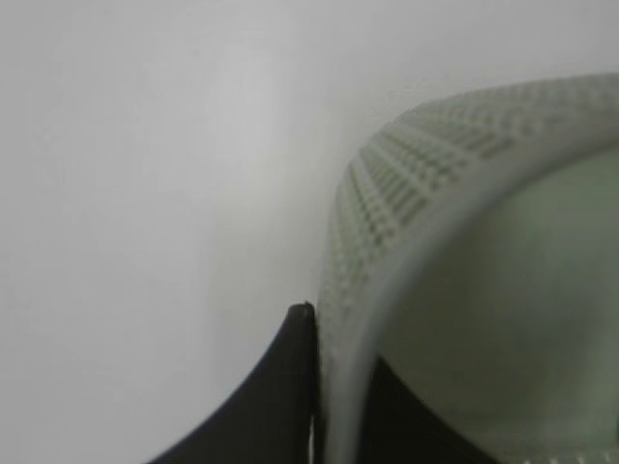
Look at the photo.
Need depth of pixel column 75, row 135 from the camera.
Options: 81.2 centimeters | 19.4 centimeters | 39.7 centimeters | 9.5 centimeters
19.4 centimeters
From where this photo was taken, how far away is pixel column 552, row 277?
Options: 41.2 centimeters | 63.5 centimeters | 17.4 centimeters | 26.7 centimeters
17.4 centimeters
How far from the camera would you say pixel column 329, row 84 is?
Options: 10.1 centimeters | 19.3 centimeters
19.3 centimeters
